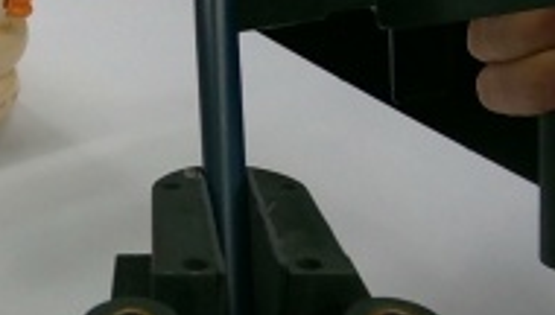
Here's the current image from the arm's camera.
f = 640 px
Question: At what distance from the camera does the spot at pixel [39, 147] appear (mm)?
Answer: Roughly 342 mm.

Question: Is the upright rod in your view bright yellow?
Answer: No, the upright rod is dark blue.

Question: Less than 200 mm from the camera: is that where the spot at pixel [4, 243] is? Return a boolean.
Answer: False

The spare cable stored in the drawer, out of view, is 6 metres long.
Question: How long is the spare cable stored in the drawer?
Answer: The spare cable is 6 metres long.

Question: which is nearer, the point at [220, 121] or the spot at pixel [10, 129]
Answer: The point at [220, 121].

Question: how far the point at [220, 121] from the spot at pixel [106, 39]
[mm]
Answer: Roughly 420 mm.

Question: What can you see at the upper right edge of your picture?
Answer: Part of a person's hand, with fingers showing, is at the upper right edge.

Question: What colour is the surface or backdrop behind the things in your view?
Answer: It is a plain whitish-grey.

